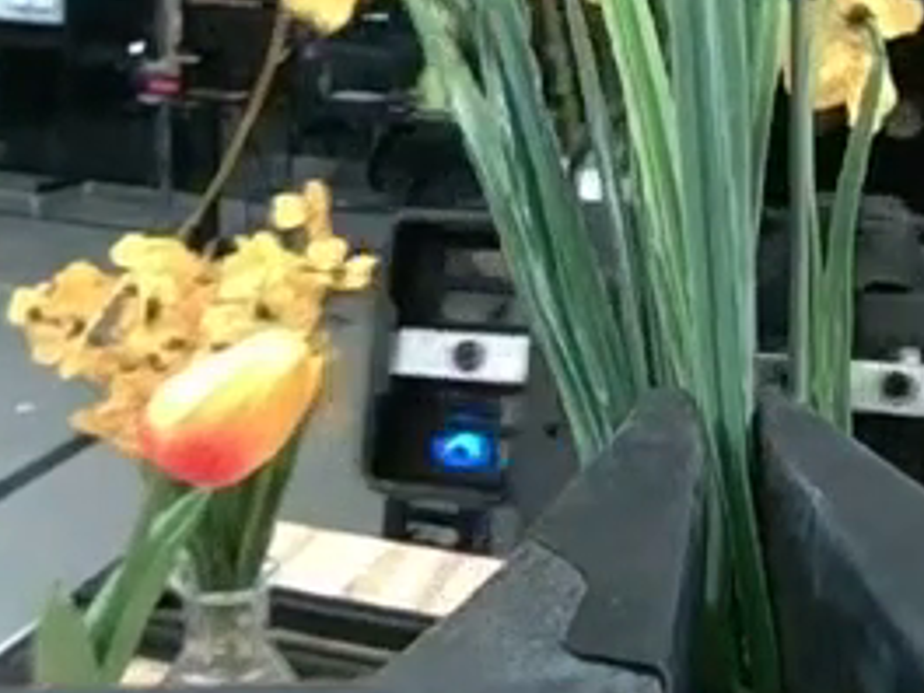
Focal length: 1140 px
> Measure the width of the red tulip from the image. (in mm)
32 millimetres
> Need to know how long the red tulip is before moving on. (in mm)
49 millimetres
